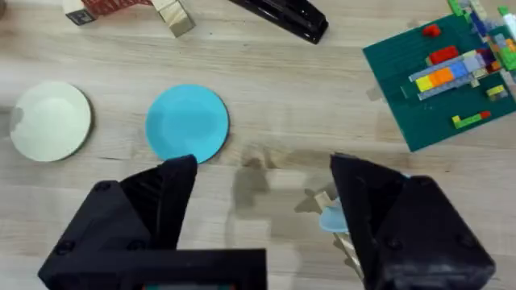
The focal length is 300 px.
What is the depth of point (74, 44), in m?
0.438
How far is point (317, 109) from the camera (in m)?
0.411
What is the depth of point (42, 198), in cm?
40.4
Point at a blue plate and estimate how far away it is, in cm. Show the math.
Pixel: (187, 122)
Endpoints: (146, 119), (229, 126)
Span in the image = √((229 − 146)² + (126 − 119)²) = 83 px
True span ≈ 11.6 cm
Distance from the camera = focal length × true span ÷ span in the image = 300 × 11.6 ÷ 83 = 41.9 cm
